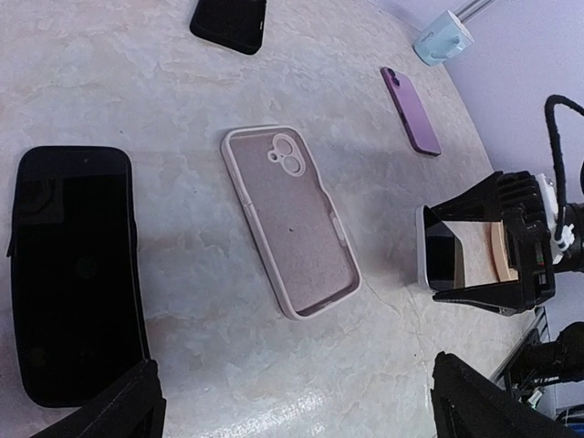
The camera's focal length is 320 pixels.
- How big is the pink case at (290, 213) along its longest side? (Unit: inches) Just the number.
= 6.1
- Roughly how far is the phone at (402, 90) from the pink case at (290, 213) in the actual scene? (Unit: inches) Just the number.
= 12.3
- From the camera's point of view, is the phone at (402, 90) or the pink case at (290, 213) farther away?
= phone
